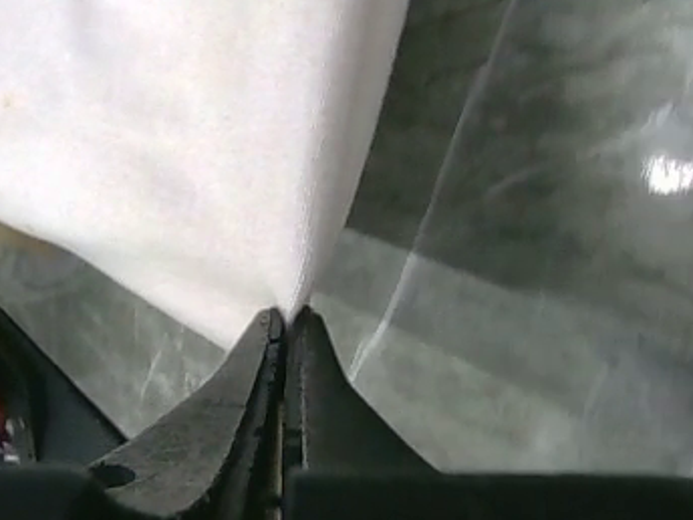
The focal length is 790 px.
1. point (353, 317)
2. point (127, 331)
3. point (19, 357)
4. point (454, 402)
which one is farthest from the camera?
point (19, 357)

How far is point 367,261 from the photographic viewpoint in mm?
207

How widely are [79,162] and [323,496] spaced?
227 millimetres

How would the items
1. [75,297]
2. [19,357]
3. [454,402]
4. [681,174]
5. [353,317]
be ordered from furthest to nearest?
[19,357] → [75,297] → [353,317] → [454,402] → [681,174]

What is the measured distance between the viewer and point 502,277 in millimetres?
173

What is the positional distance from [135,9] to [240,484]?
0.192 m

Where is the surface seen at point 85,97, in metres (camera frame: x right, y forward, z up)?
(-0.083, 0.246, 0.051)

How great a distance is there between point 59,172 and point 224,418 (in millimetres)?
179

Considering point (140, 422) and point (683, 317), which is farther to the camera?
point (140, 422)

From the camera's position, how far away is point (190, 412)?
0.314ft

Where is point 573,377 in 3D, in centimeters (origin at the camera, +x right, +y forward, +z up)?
(4.7, 16.6, -2.4)

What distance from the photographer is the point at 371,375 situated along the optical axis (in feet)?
0.711

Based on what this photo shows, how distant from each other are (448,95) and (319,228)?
0.162 ft

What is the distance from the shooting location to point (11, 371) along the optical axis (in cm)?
46.7

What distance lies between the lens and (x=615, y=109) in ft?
0.474

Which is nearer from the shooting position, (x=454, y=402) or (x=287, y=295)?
(x=287, y=295)

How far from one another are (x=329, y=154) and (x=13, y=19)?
0.640ft

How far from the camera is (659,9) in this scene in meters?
0.134

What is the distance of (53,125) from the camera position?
256 millimetres

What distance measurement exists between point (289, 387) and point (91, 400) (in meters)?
0.316

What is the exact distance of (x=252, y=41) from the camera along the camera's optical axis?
18.4 centimetres

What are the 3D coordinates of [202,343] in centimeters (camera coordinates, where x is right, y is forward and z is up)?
(-5.3, 29.0, -3.0)
